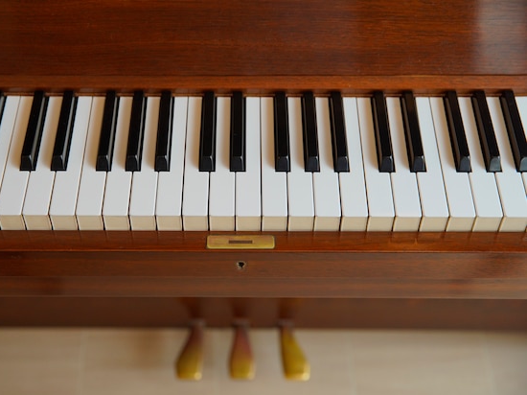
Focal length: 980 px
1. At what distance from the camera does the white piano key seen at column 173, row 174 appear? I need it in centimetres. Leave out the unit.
93.8
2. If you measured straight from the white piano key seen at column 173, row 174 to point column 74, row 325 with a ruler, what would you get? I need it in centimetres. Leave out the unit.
39.2
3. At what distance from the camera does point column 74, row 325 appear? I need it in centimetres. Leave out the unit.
125.2
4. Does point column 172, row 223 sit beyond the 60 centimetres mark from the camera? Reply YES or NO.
YES
